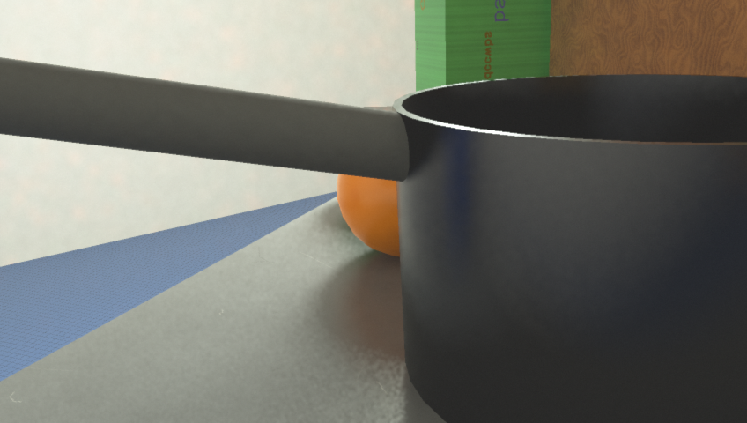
What's the camera's distance to the spot at x=446, y=12, in cm? Just the number. -> 51.0
How much distance separates the camera from the spot at x=76, y=106, in cm? Just the number. -> 21.0
Distance of the spot at x=172, y=94 from the lens, in cm? Just the number. -> 21.7
Estimate how far from the lens the spot at x=554, y=69 is. Measure in cm. Just the number. -> 53.0
Need depth of the spot at x=50, y=254 from the camera. Measure in cm. Just the number. -> 314.8
Looking at this photo, what's the depth of the spot at x=68, y=57, in cm? Just the number. -> 304.5
What depth does the camera see the spot at x=112, y=67 at, in cm? Just the number. -> 316.7
